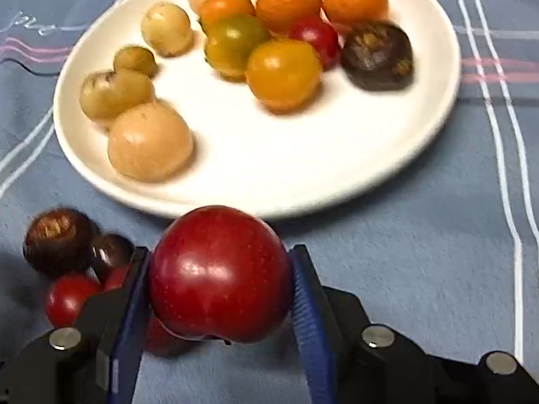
> After rotating the image 360 degrees, is the dark fruit at column 375, row 57 on the left or right of the red apple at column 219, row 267? Return JSON.
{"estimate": "right"}
> Which direction, left or right as seen in the image, should the dark fruit at column 375, row 57 be nudged to get it farther from the red apple? Return JSON.
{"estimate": "right"}
> If the photo were a map with north at the top, would the dark fruit at column 375, row 57 be north of the red apple? Return JSON.
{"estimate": "yes"}
> Would the dark fruit at column 375, row 57 need a longer hook than the red apple to pull it in to the camera? Return JSON.
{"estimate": "yes"}
